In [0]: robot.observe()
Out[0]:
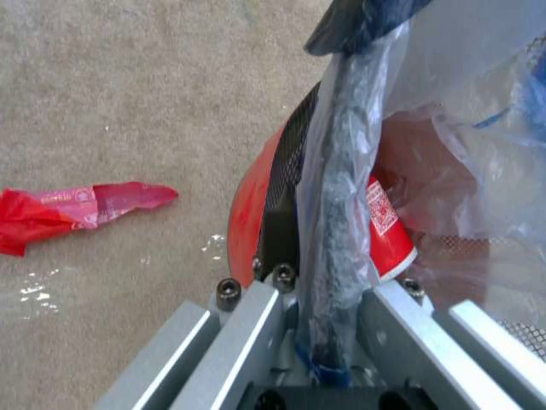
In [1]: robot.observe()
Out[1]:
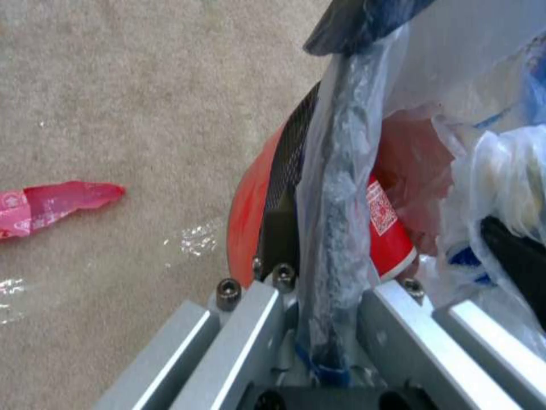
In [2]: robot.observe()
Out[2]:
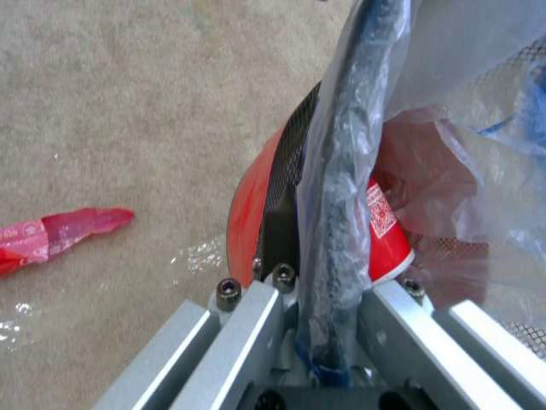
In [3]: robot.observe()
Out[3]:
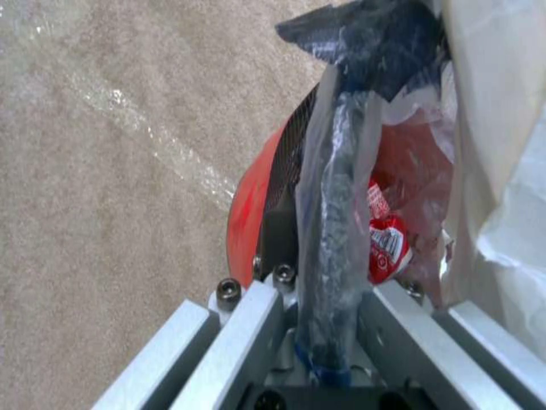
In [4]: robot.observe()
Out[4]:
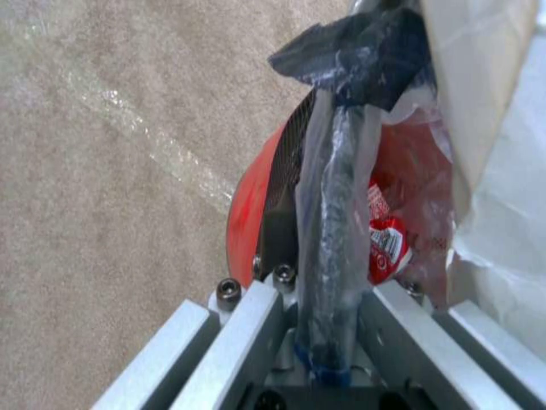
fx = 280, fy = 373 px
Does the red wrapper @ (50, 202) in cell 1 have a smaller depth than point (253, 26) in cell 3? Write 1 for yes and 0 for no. 1
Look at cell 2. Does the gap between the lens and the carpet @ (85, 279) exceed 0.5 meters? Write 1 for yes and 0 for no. 0
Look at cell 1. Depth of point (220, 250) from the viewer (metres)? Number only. 0.451
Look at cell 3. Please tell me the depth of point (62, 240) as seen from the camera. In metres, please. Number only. 0.352
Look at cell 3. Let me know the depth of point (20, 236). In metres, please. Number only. 0.338
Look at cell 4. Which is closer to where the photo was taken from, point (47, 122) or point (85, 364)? point (85, 364)
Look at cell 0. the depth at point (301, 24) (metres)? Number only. 0.694
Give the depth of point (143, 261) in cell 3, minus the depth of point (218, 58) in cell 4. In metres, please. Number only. -0.132
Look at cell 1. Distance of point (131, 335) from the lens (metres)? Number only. 0.368
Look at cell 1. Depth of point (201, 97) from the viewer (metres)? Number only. 0.521
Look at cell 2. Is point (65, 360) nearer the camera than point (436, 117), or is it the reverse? point (436, 117)
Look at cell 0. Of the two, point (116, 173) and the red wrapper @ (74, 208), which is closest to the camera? red wrapper @ (74, 208)
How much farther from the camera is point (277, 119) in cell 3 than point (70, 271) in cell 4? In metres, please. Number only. 0.182
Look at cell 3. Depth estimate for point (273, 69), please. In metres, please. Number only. 0.553
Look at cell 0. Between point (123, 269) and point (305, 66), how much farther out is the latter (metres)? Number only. 0.263
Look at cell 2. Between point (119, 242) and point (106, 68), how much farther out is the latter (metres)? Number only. 0.086
